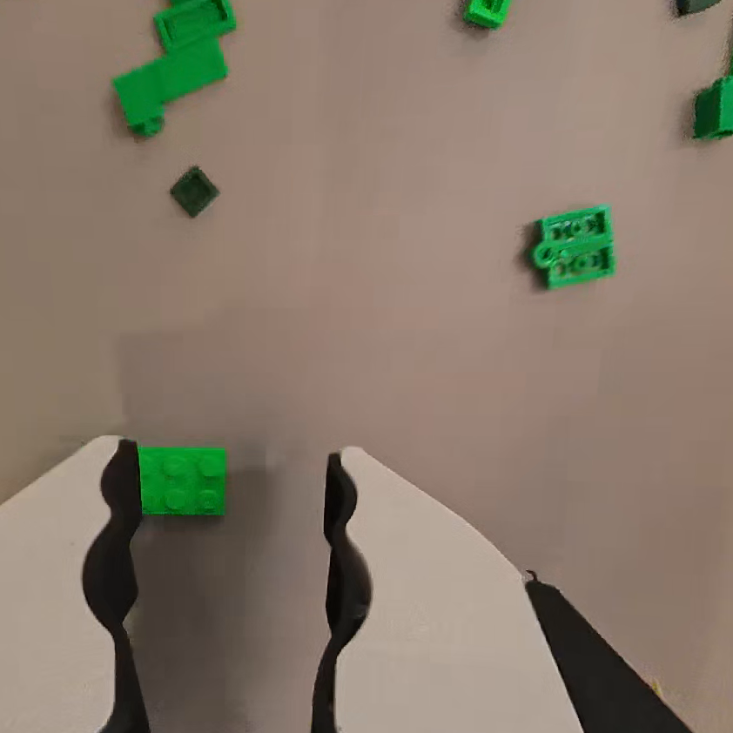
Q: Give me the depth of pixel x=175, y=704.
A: approx. 162 millimetres
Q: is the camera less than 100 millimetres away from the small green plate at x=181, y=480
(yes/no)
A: no
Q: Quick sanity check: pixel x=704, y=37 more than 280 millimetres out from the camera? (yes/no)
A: no
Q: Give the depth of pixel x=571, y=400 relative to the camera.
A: approx. 188 millimetres
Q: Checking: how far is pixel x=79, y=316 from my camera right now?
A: approx. 157 millimetres
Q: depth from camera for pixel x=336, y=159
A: approx. 172 millimetres
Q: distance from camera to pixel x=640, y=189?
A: approx. 191 millimetres
